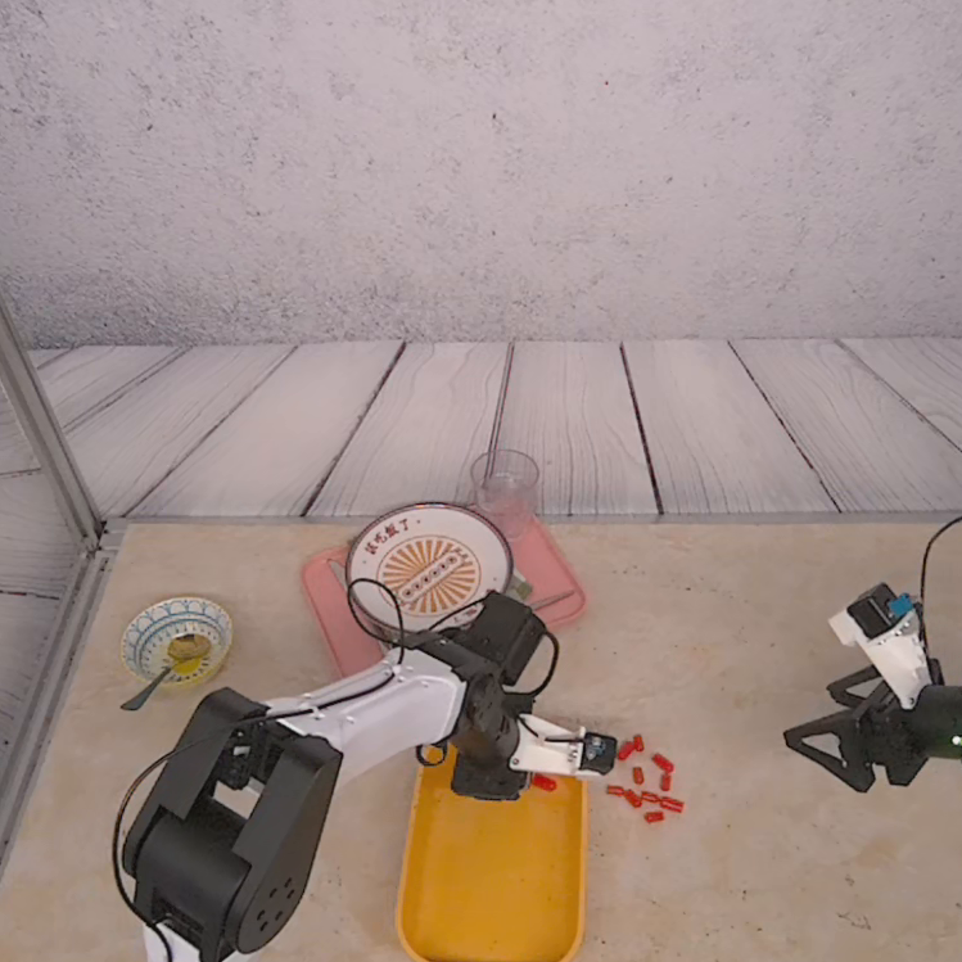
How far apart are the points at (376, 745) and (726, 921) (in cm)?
44.4
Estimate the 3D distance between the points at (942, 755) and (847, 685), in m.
0.12
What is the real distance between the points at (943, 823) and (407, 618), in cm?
60.3
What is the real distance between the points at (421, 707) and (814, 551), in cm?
71.3
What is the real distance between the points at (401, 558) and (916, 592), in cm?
61.8
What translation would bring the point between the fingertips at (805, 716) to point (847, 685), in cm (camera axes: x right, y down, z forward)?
3.9, -2.6, 0.9
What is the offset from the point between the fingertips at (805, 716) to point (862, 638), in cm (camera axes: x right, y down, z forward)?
1.7, -7.1, -8.4
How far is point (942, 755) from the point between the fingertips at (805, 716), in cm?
12.4
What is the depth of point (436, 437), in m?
1.18
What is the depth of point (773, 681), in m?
1.08
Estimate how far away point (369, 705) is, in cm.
63.2
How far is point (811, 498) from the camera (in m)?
1.26
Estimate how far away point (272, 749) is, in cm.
57.8
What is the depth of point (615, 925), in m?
0.91
